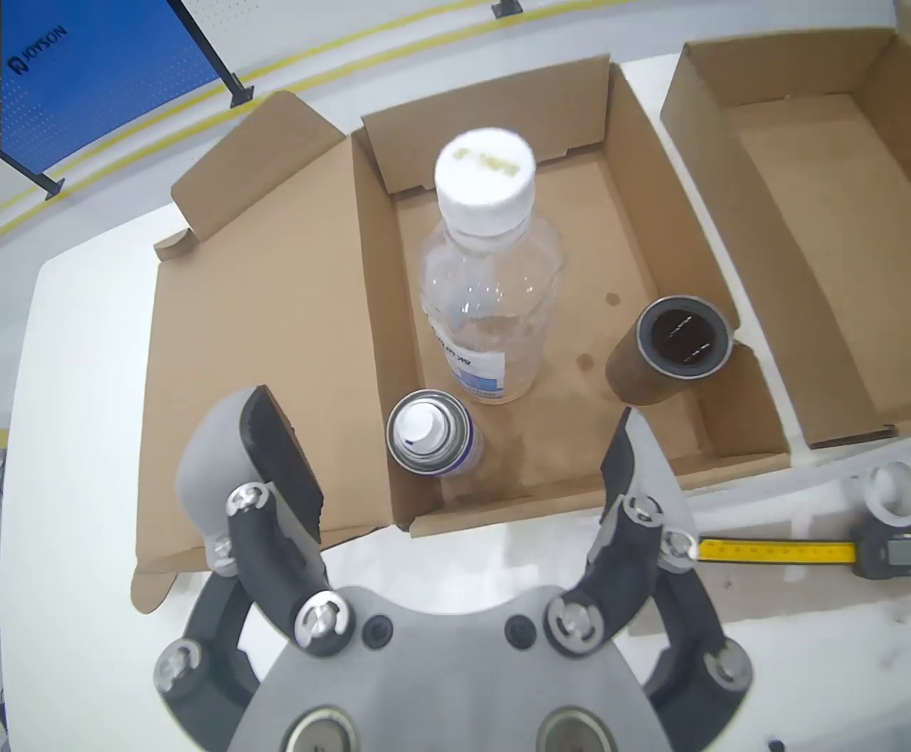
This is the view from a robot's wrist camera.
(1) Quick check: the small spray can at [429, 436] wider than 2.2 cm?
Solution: Yes
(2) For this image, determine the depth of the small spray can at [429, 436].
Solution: Relative to the camera, the small spray can at [429, 436] sits at a depth of 0.156 m.
